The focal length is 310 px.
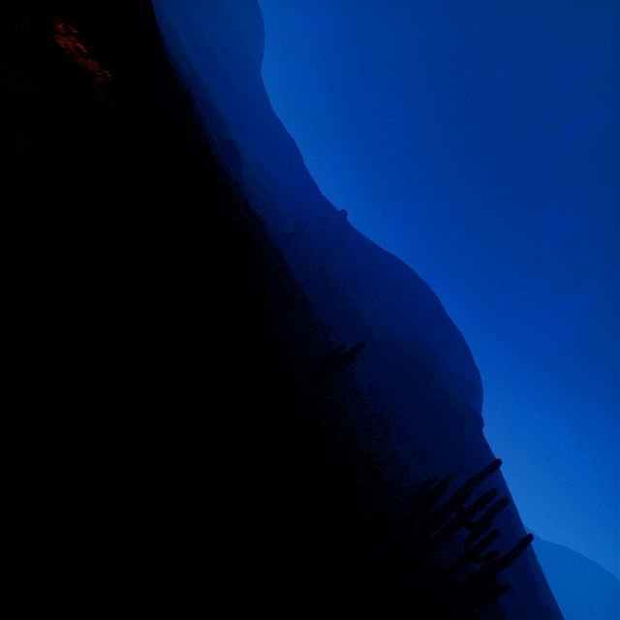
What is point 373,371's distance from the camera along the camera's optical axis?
4991 cm

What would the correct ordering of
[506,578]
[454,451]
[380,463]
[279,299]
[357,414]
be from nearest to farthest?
[279,299] < [380,463] < [357,414] < [506,578] < [454,451]

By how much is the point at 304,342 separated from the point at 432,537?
16.1 meters

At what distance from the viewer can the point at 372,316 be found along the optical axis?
6931 centimetres

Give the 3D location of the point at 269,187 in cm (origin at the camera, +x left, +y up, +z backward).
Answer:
(1013, 3088, -7812)

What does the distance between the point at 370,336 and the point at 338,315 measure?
27.5 feet

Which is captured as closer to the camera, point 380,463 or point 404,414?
point 380,463

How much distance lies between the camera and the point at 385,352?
56.4 metres

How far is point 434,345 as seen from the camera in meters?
77.7

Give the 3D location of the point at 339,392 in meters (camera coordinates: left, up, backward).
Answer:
(-2.53, -7.10, -26.58)

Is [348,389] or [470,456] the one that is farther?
[470,456]

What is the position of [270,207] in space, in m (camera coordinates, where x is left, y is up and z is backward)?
(8.31, 21.64, -65.62)

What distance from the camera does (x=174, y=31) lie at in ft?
192

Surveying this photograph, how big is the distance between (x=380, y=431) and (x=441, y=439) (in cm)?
2228

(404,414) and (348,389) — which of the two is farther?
(404,414)

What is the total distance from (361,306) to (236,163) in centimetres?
3726

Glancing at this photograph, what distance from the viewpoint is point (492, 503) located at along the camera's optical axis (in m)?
41.2

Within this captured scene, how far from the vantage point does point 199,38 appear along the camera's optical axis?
7662 centimetres

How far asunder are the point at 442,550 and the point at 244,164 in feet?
229

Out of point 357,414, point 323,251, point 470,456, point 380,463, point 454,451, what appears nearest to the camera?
point 380,463

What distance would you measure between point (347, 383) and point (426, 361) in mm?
36182

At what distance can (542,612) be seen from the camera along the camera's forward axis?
36.9 m

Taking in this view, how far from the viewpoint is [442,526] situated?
2534 centimetres
